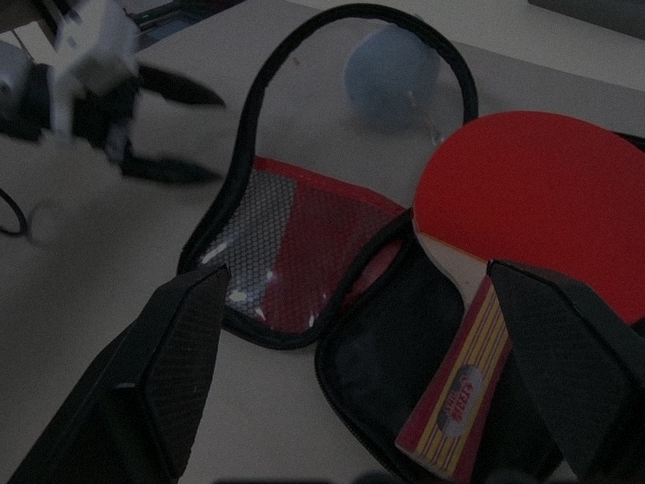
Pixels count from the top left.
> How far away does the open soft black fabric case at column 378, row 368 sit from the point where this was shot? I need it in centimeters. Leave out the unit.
20.8
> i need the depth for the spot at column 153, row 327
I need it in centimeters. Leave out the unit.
6.9
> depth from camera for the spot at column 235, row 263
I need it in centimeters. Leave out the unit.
27.4
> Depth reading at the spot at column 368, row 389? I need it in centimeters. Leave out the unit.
20.2
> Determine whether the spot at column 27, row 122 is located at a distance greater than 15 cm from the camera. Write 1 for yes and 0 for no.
1
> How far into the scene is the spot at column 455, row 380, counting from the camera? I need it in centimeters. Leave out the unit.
18.0
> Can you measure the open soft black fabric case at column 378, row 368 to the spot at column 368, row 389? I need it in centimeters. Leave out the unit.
1.2
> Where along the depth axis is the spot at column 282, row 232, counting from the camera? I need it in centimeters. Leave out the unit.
28.3
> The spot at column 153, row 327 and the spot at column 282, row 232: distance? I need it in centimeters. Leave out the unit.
21.5
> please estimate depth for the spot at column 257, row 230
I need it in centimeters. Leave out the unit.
28.6
